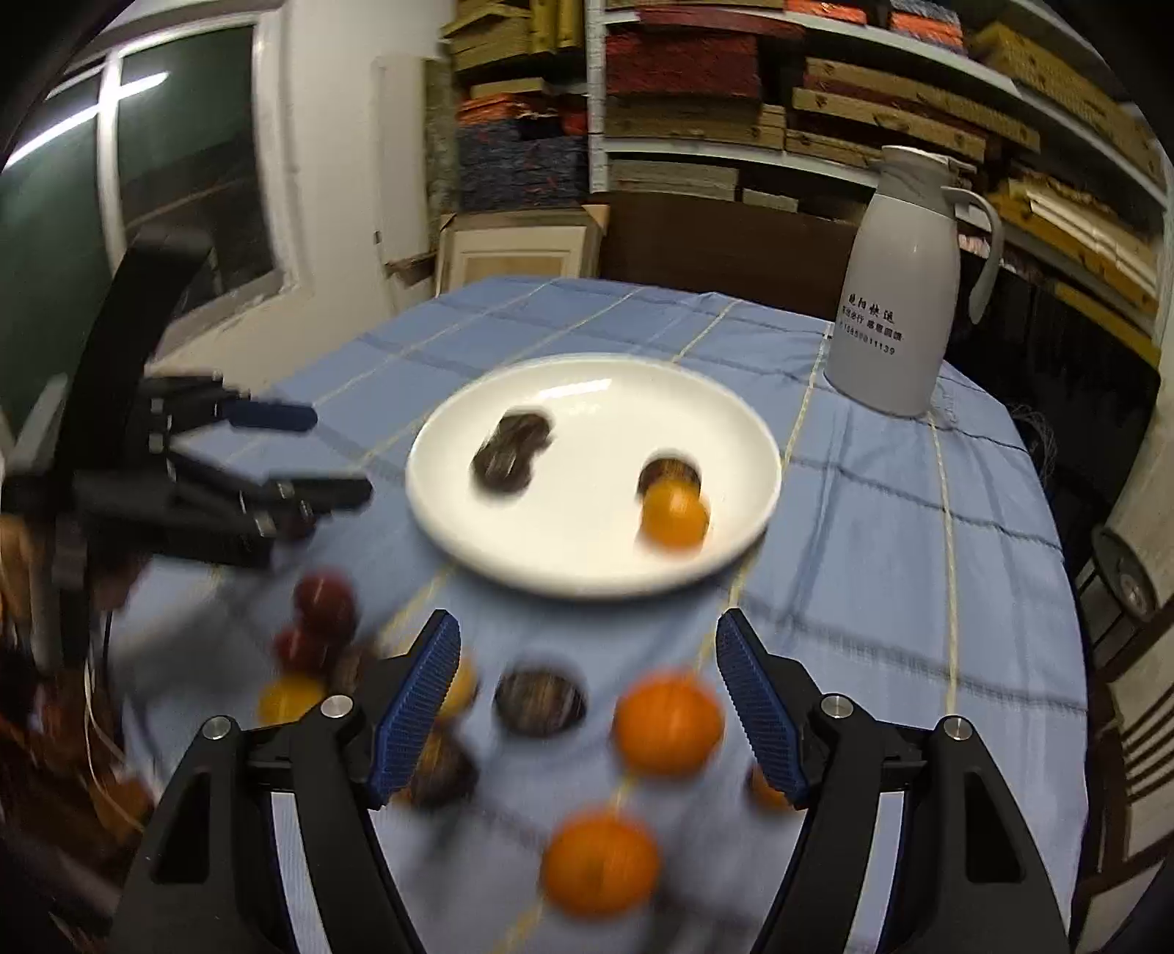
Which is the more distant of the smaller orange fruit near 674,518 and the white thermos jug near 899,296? The white thermos jug
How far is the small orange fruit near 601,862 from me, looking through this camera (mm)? ~120 millimeters
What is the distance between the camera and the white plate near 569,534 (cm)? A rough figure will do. ~28 centimeters
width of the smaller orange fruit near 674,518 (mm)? ~39 millimeters
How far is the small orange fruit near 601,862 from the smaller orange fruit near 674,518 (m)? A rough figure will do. ~0.18 meters
